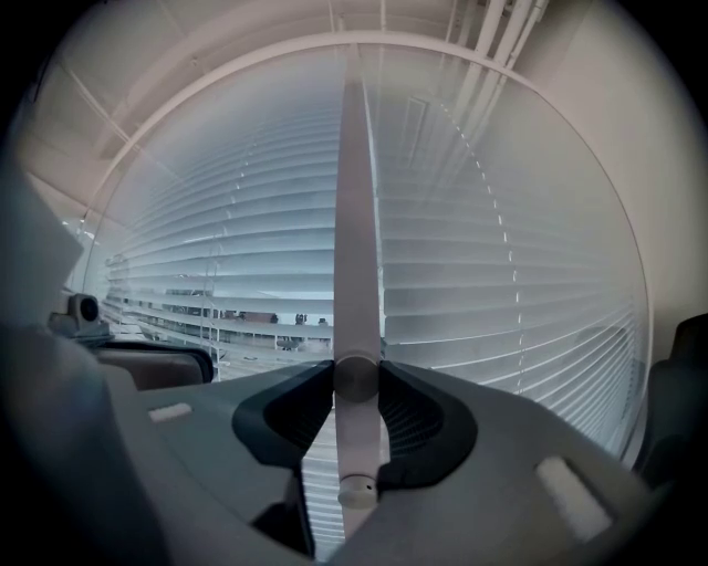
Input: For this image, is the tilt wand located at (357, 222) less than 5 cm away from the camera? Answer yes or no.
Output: no
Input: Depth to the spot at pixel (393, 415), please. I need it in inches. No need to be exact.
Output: Estimated at 3 in.
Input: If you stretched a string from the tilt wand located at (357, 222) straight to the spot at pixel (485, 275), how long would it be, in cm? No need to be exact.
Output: About 14 cm, straight-line.
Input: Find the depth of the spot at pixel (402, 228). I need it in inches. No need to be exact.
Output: 6 in, roughly.
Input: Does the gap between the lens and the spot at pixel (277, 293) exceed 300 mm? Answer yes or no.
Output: no
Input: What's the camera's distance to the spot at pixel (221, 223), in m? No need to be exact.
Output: The camera is 0.17 m from the spot at pixel (221, 223).
